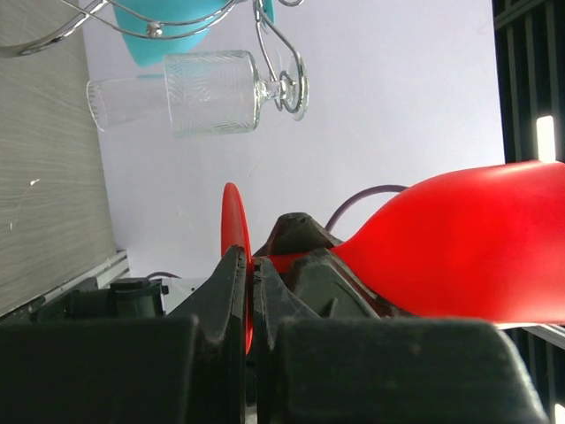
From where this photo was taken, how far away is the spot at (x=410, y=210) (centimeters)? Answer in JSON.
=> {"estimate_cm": 18.6}
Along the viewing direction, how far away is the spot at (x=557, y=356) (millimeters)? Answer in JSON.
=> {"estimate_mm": 2742}
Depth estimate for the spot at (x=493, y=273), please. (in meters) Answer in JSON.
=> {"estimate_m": 0.172}
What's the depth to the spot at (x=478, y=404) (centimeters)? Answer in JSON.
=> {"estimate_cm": 3.1}
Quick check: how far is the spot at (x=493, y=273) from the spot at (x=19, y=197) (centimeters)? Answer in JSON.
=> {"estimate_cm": 52.3}
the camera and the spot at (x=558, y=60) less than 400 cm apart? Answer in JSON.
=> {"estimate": true}
